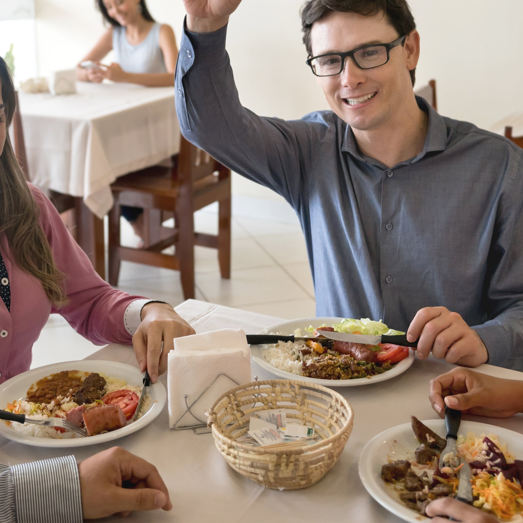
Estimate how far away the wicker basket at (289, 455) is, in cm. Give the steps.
Opposite edges: (209, 428), (352, 428)
Physical size ≈ 20.3 cm
Apparent size = 352 − 209 = 143 px
Focal length ≈ 820 px
Depth = focal length × physical size / apparent size = 820 × 20.3 / 143 = 116.4 cm
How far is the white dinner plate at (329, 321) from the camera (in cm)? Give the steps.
Opposite edges: (261, 331), (414, 357)
Physical size ≈ 27.0 cm
Apparent size = √((414 − 261)² + (357 − 331)²) = 155 px
Depth = focal length × physical size / apparent size = 820 × 27.0 / 155 = 142.8 cm
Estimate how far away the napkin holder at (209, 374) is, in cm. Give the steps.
Opposite edges: (206, 331), (206, 430)
Physical size ≈ 14.9 cm
Apparent size = 430 − 331 = 99 px
Depth = focal length × physical size / apparent size = 820 × 14.9 / 99 = 123.4 cm
